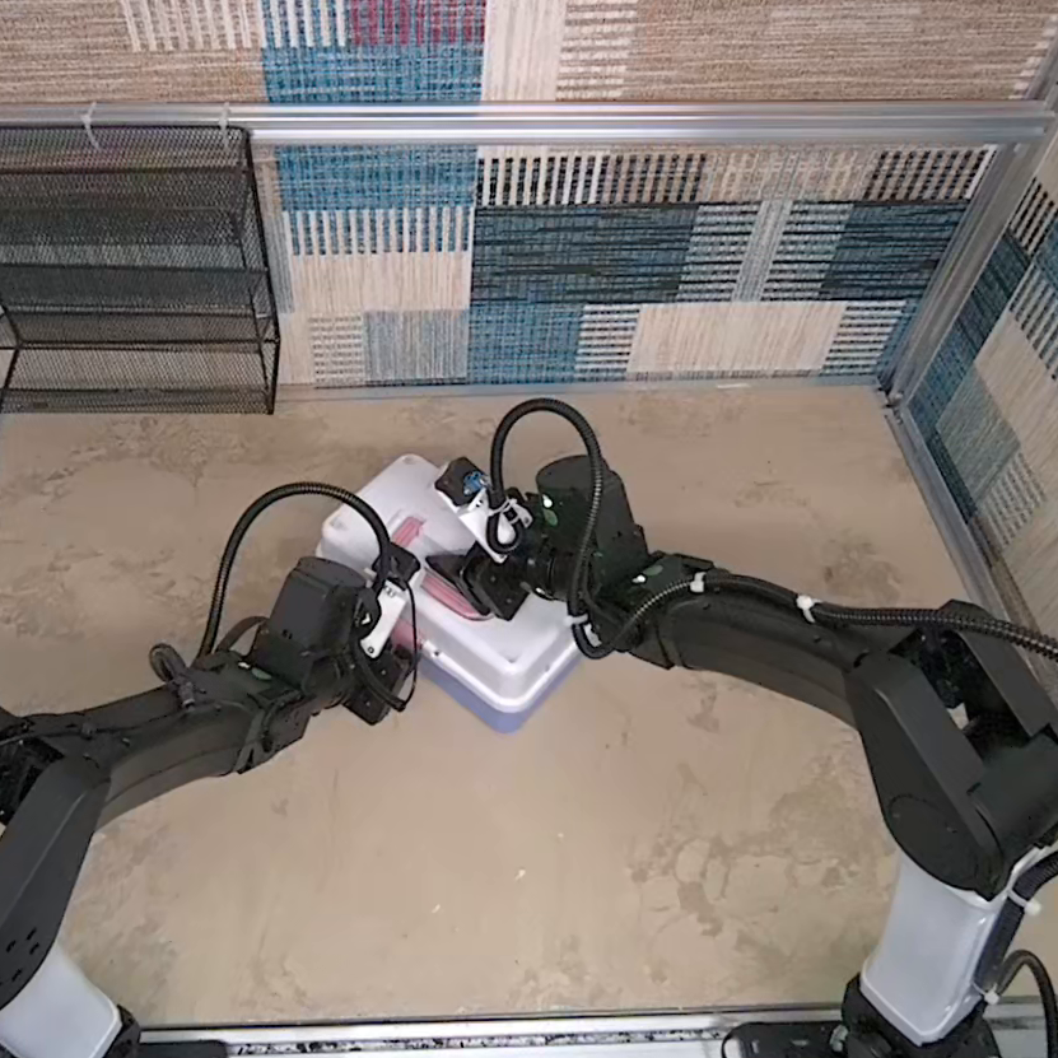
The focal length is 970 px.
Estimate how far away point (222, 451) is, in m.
1.18
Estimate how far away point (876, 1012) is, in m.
0.66
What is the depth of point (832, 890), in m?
0.85
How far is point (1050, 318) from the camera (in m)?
0.99
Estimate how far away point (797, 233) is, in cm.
111.0
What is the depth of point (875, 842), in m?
0.87
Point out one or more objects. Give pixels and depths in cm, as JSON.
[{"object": "black wire shelf rack", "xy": [80, 270], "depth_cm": 112.9}]
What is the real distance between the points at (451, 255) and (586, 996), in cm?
77.1
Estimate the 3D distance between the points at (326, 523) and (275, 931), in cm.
36.7
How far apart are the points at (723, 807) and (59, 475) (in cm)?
81.8
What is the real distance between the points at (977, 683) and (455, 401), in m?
0.77
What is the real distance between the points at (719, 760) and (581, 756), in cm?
13.2
